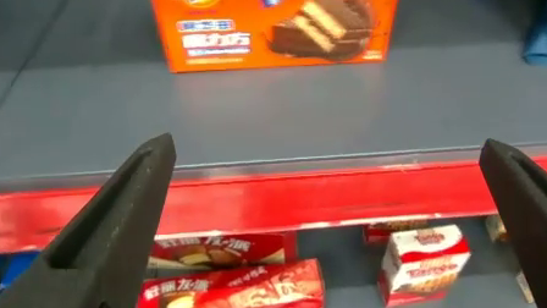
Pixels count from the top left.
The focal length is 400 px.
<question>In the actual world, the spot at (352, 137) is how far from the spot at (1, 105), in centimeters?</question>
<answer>Close to 26.3 centimeters.</answer>
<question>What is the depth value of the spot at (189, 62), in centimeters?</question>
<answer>Roughly 33.0 centimeters.</answer>
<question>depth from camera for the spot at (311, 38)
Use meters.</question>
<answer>0.322 meters.</answer>
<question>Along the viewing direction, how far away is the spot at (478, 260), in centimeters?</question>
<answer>64.1 centimeters from the camera.</answer>
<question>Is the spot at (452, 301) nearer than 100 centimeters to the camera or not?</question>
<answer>yes</answer>
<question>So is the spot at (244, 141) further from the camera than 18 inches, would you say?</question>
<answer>no</answer>
